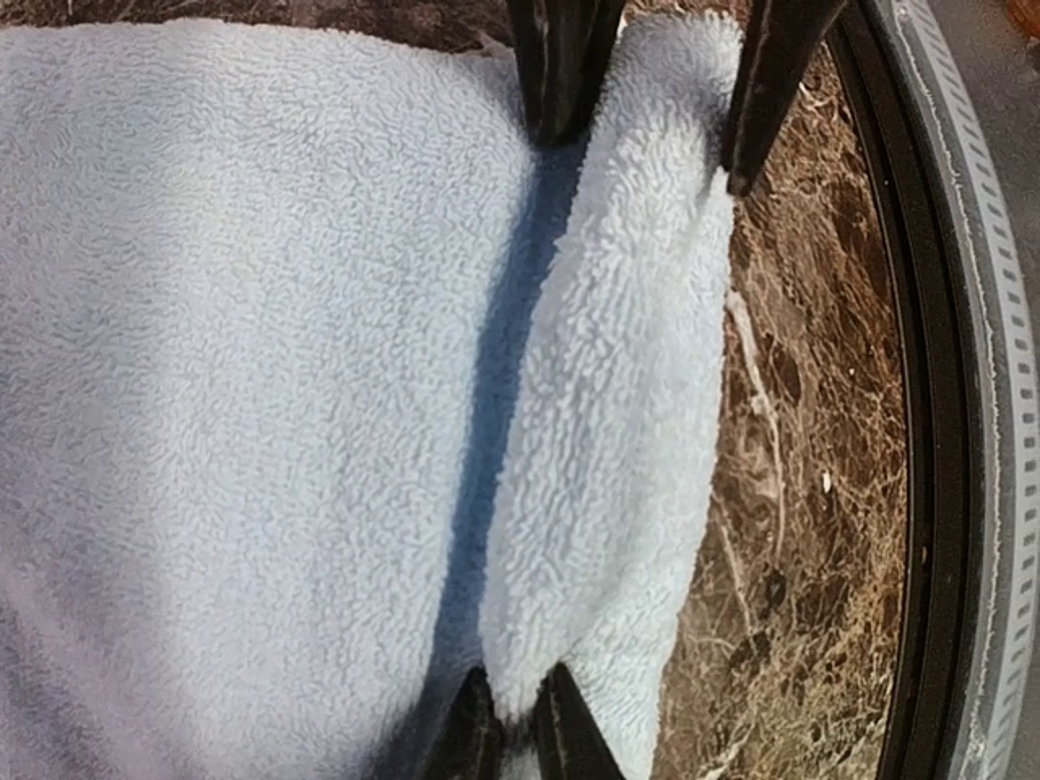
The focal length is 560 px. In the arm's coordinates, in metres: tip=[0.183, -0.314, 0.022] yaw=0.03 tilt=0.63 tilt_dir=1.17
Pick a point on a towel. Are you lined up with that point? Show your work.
Towel: at (363, 366)
Going straight down, the gripper lands at: (519, 687)
Gap right in the image ≈ -0.026 m
Gap up in the image ≈ 0.057 m
Image right, in the arm's axes = (cos(yaw), sin(yaw)) = (cos(0.03), sin(0.03)) = (1.000, 0.030)
Image up, in the arm's axes = (-sin(yaw), cos(yaw)) = (-0.030, 1.000)
Move = gap right · image right + gap up · image up = -0.026 · (1.000, 0.030) + 0.057 · (-0.030, 1.000) = (-0.028, 0.056) m
Target = tip + move = (0.183, -0.314) + (-0.028, 0.056) = (0.155, -0.258) m
Length of the move = √((-0.028)² + 0.056²) = 0.063 m
Lined up (within 0.02 m)? 0.063 ≥ 0.02, so no
